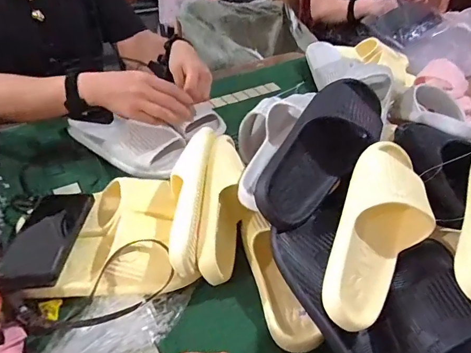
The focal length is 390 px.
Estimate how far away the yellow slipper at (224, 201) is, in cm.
58.9
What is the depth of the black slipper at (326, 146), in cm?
55.3
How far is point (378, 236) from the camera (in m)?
0.446
